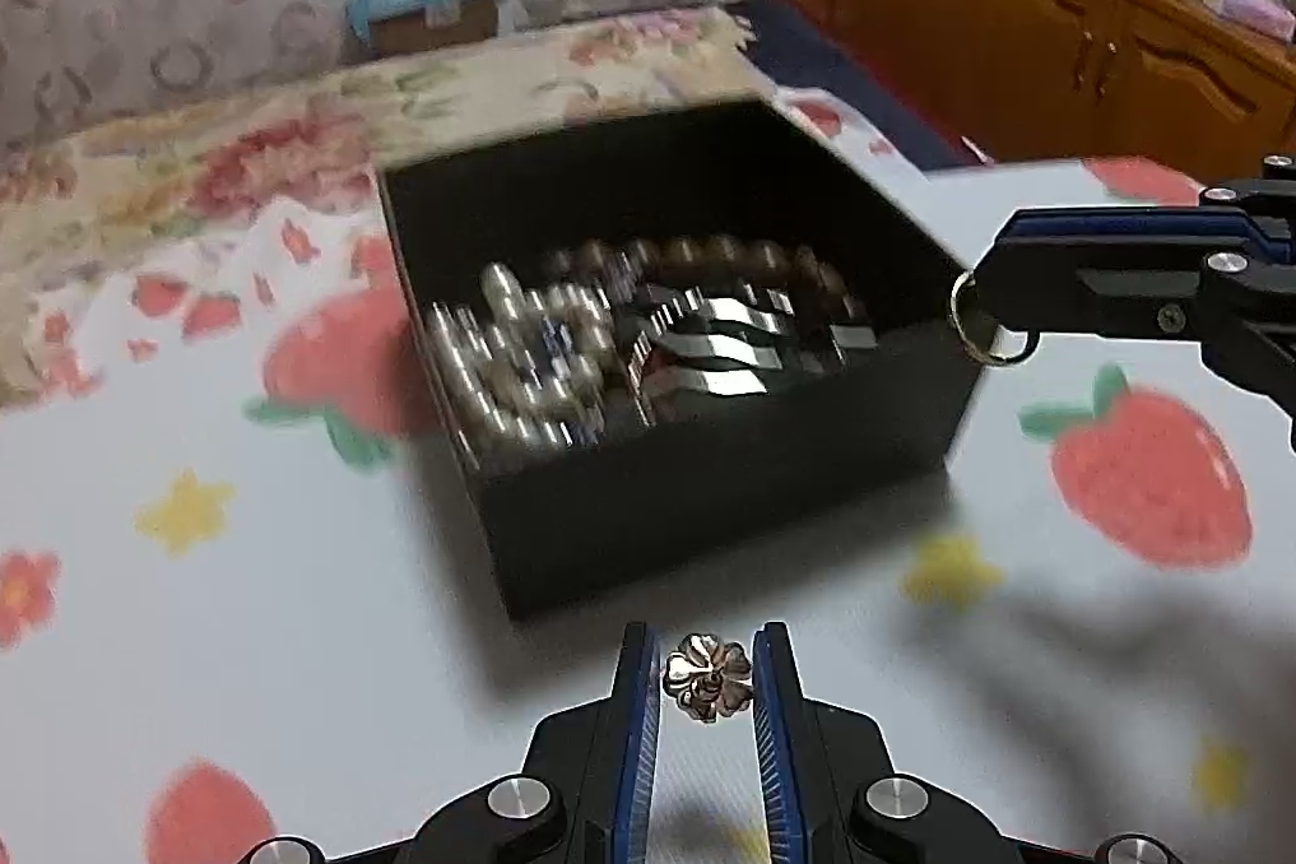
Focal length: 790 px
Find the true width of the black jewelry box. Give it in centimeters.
Roughly 13.5 cm.
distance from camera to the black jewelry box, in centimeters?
Roughly 15.7 cm.
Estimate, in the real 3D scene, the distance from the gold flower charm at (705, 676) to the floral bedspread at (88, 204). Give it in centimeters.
Roughly 114.5 cm.
